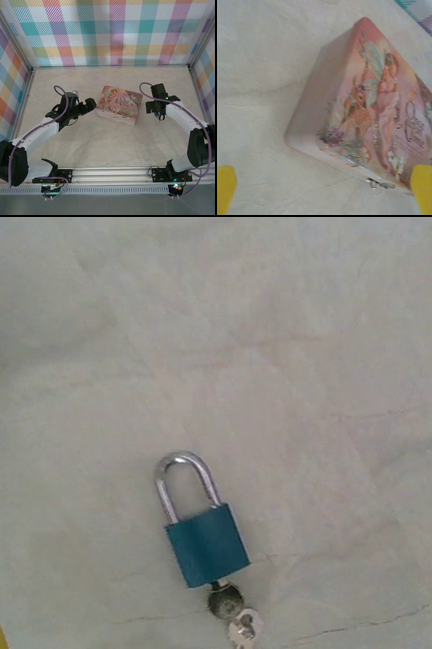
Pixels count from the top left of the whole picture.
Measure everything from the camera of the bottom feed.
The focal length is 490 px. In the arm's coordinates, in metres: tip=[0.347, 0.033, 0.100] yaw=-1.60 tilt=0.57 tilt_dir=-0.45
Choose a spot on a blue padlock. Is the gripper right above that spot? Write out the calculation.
Blue padlock: at (207, 550)
Going straight down, the gripper lands at: (192, 577)
Gap right in the image ≈ 0.006 m
Gap up in the image ≈ 0.010 m
Image right, in the arm's axes = (cos(yaw), sin(yaw)) = (cos(-1.60), sin(-1.60)) = (-0.029, -1.000)
Image up, in the arm's axes = (-sin(yaw), cos(yaw)) = (1.000, -0.029)
Move = gap right × image right + gap up × image up = 0.006 × (-0.029, -1.000) + 0.010 × (1.000, -0.029) = (0.010, -0.006) m
Target = tip + move = (0.347, 0.033) + (0.010, -0.006) = (0.357, 0.027) m
Length of the move = √(0.010² + (-0.006)²) = 0.012 m
Lined up (within 0.02 m)? 0.012 < 0.02, so yes
